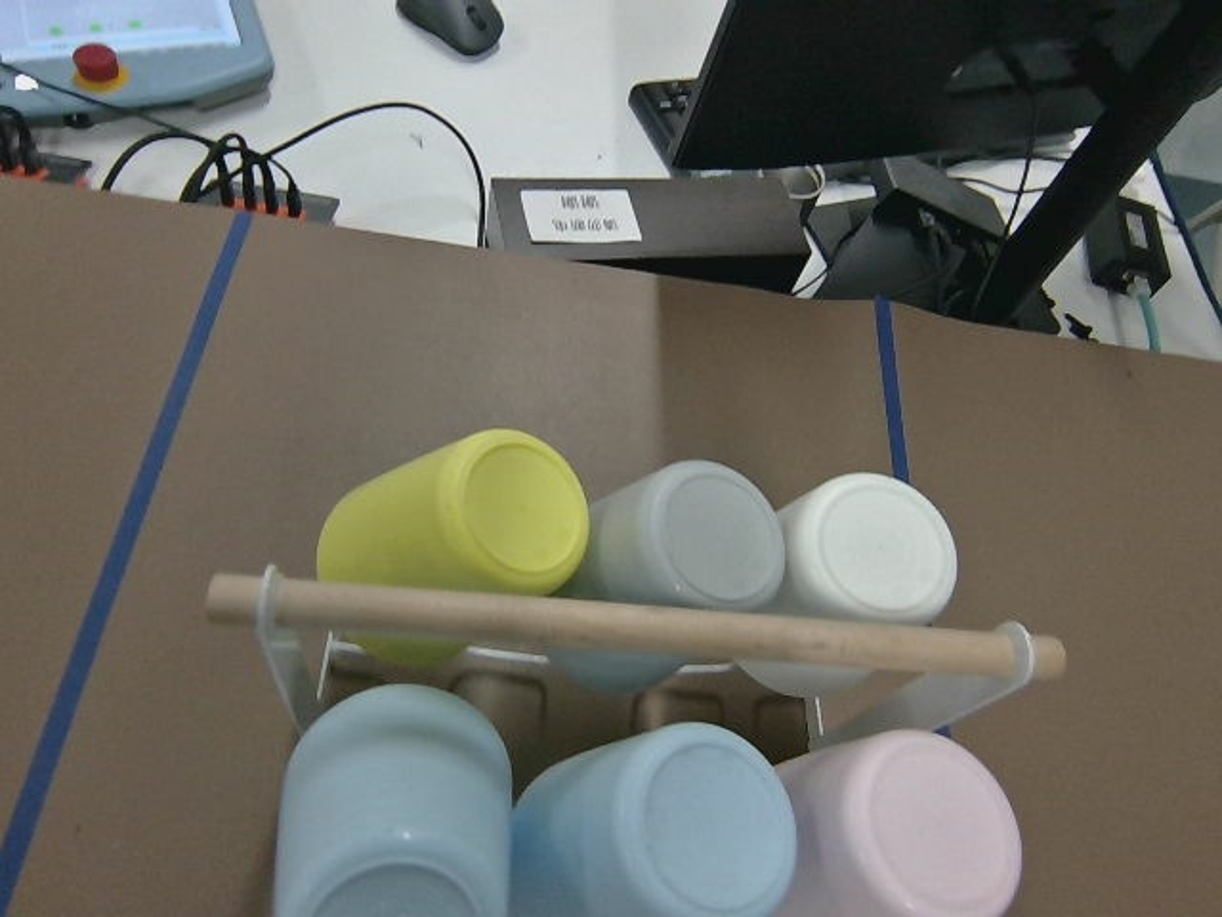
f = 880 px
Pushing the light blue cup at x=396, y=797 to the small white label at x=562, y=214 moves it, in depth from the camera, farther
The way the light blue cup at x=396, y=797 must go, vertically in the frame, to land at the small white label at x=562, y=214 is up.
